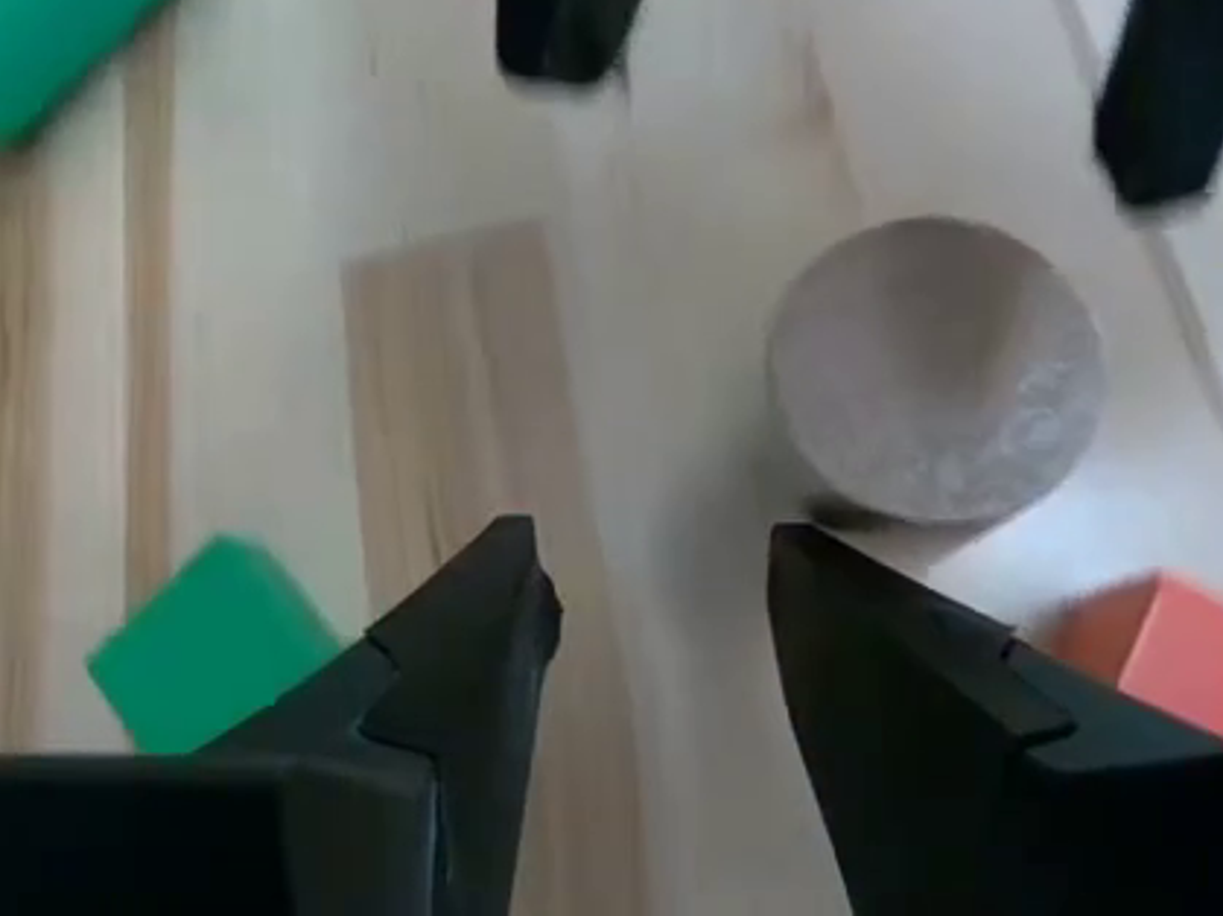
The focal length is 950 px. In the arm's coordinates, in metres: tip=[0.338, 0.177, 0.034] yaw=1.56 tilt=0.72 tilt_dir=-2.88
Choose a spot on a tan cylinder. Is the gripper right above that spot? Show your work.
Tan cylinder: at (932, 412)
Spot straight below the gripper: (696, 598)
Error right in the picture ≈ 0.028 m
Error up in the picture ≈ 0.008 m
Picture right, in the arm's axes = (cos(yaw), sin(yaw)) = (cos(1.56), sin(1.56)) = (0.011, 1.000)
Picture up, in the arm's axes = (-sin(yaw), cos(yaw)) = (-1.000, 0.011)
Move = error right × picture right + error up × picture up = 0.028 × (0.011, 1.000) + 0.008 × (-1.000, 0.011) = (-0.008, 0.028) m
New position = tip + move = (0.338, 0.177) + (-0.008, 0.028) = (0.330, 0.205) m
Length of the move = √((-0.008)² + 0.028²) = 0.029 m
Lined up (within 0.02 m)? 0.029 ≥ 0.02, so no
